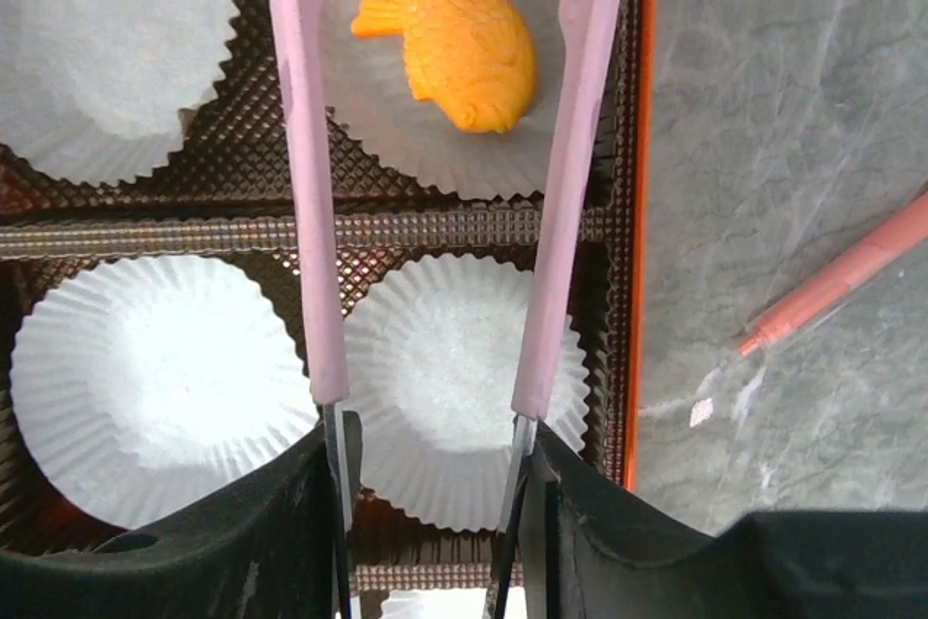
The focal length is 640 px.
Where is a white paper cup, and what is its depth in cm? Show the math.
Location: (165, 402)
Endpoints: (26, 446), (275, 314)
Span in the image = sqrt((275 - 26)^2 + (446 - 314)^2) = 282 px
Physical span ≈ 9.4 cm
Distance from the camera = focal length * physical span / span in the image = 640 * 9.4 / 282 = 21.3 cm
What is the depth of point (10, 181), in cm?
19.5
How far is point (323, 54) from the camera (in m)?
0.173
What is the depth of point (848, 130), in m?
0.202
